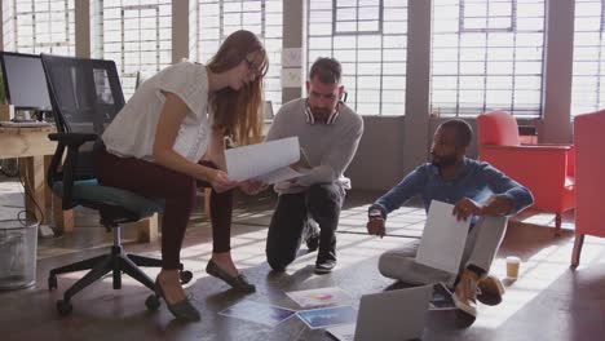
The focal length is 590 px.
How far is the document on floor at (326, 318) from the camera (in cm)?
209.6
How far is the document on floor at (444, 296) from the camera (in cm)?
228.9
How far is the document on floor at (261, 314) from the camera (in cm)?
216.2
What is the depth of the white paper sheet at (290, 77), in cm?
613.7
